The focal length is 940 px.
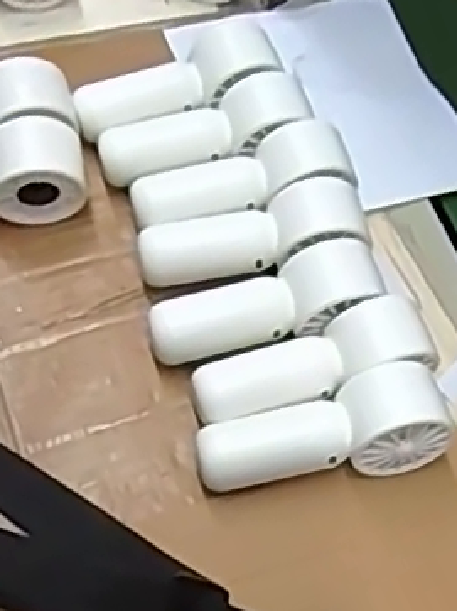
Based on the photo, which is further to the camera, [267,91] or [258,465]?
[267,91]

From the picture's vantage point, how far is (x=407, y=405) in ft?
1.293

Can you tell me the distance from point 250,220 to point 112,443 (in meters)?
0.128

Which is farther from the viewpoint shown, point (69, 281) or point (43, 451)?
point (69, 281)

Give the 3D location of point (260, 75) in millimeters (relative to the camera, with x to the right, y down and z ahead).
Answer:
(16, -116, 484)

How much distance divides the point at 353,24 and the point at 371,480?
0.972 ft

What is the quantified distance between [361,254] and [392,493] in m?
0.112

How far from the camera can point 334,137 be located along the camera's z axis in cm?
47.3

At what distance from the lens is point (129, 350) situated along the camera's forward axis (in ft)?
1.469

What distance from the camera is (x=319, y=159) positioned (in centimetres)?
46.7

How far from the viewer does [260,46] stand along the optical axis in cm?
48.9

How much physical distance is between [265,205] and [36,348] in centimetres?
13.2

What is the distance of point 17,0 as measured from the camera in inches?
21.70

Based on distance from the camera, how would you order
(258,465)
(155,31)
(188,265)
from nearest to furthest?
1. (258,465)
2. (188,265)
3. (155,31)

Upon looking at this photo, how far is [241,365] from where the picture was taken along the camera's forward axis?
42.7cm

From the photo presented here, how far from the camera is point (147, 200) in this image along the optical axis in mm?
466

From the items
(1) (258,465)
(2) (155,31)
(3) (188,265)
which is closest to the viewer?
(1) (258,465)

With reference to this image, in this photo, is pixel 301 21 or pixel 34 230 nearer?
pixel 34 230

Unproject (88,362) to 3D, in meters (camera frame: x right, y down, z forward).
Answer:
(-0.066, 0.027, 0.446)

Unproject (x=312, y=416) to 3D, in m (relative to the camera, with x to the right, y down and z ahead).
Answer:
(0.037, 0.049, 0.409)

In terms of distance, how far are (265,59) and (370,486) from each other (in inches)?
8.68

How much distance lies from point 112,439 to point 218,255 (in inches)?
4.04

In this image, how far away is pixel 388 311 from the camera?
1.380 ft
